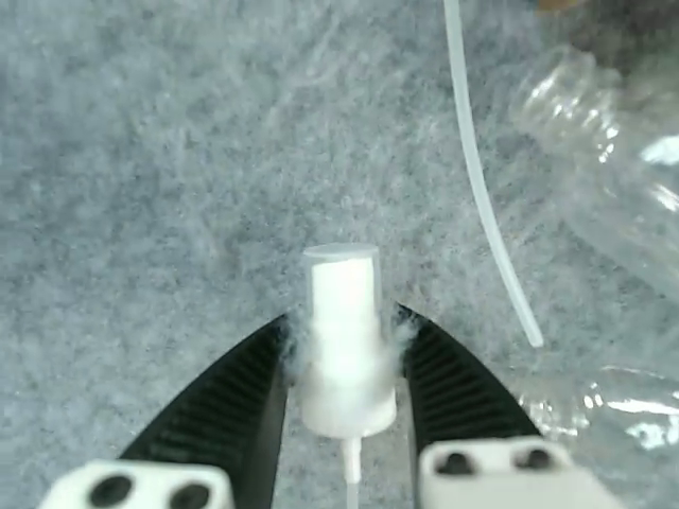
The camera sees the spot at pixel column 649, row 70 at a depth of 0.114m.
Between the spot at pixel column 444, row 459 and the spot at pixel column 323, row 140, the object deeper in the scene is the spot at pixel column 323, row 140.
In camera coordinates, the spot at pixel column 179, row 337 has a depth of 0.147m.
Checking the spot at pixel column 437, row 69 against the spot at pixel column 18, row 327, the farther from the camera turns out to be the spot at pixel column 18, row 327.
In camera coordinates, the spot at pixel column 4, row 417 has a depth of 0.162m.
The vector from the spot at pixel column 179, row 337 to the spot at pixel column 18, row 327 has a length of 0.050m.
